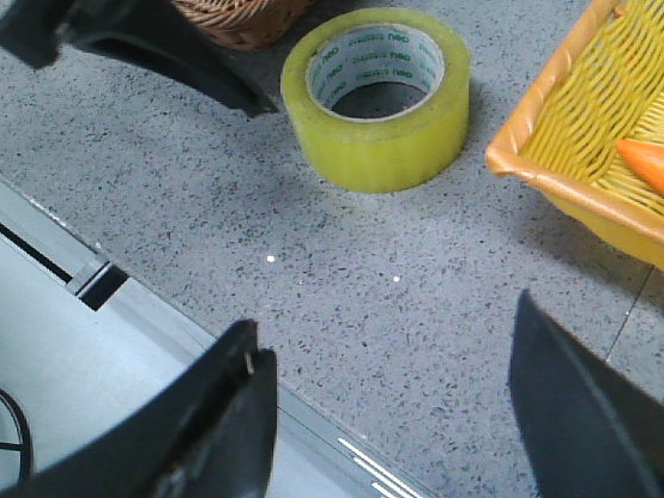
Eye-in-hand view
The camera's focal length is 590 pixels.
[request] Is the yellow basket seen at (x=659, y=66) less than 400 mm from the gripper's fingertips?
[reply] Yes
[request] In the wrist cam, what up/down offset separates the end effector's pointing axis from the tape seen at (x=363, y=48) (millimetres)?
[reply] Go 27 mm up.
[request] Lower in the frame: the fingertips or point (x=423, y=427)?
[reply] Point (x=423, y=427) is lower in the frame.
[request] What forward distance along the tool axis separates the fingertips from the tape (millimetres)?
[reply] Around 291 mm to go.
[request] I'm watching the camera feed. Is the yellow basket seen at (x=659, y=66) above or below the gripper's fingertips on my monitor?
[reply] The yellow basket seen at (x=659, y=66) appears above the gripper's fingertips in the image.
